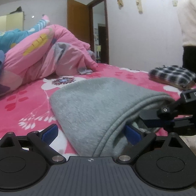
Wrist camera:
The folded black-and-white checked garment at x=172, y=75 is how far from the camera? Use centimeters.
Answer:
Maybe 45.1 centimeters.
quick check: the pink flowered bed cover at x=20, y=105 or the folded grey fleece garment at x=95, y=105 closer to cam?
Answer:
The folded grey fleece garment.
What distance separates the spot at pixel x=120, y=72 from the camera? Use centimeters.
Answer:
Somewhere near 76.9 centimeters.
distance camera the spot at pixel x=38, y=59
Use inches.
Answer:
I'd estimate 23.1 inches.
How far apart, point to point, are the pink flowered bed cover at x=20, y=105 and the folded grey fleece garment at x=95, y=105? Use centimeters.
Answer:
Just about 29.2 centimeters.
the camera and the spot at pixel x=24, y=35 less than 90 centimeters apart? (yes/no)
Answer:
Yes
